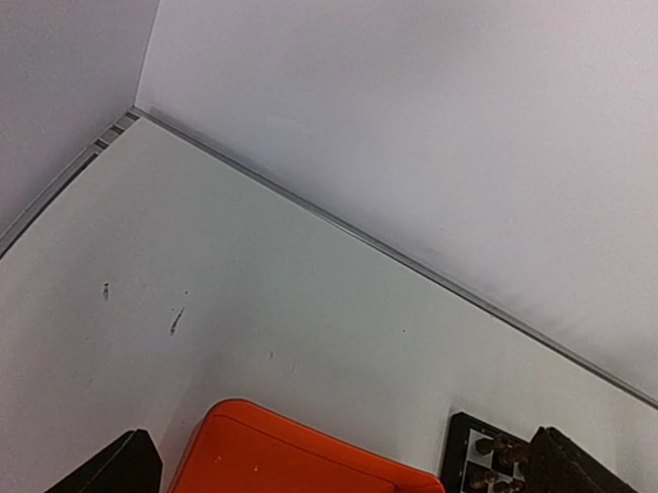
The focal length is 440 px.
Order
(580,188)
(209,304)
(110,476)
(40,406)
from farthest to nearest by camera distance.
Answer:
(580,188)
(209,304)
(40,406)
(110,476)

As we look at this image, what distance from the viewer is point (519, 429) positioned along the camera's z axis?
0.42 metres

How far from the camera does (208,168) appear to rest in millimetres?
441

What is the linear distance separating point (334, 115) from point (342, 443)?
29.8cm

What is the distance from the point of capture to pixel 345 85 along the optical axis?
0.39 meters

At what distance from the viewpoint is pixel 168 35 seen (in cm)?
38.8

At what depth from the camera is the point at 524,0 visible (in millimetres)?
293

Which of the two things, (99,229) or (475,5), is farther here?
(99,229)

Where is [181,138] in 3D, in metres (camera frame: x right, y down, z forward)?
(-0.161, -0.116, 0.446)

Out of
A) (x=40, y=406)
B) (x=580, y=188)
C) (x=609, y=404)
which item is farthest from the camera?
(x=609, y=404)

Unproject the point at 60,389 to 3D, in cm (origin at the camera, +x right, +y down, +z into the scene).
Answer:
(-19.0, 10.2, 25.8)

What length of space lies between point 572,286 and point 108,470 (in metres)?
0.55

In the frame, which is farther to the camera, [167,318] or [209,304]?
[209,304]

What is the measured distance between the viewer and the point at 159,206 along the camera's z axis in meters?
0.39

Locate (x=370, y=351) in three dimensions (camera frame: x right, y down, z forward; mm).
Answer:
(39, 99, 401)

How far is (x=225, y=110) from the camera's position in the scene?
440 mm

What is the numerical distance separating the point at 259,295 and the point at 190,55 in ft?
0.82

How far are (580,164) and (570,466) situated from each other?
1.282ft

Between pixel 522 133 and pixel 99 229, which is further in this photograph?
pixel 522 133

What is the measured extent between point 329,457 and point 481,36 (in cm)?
36.4

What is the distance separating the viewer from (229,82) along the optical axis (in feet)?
1.36

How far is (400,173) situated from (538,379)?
12.14 inches

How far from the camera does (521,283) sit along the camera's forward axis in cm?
50.9
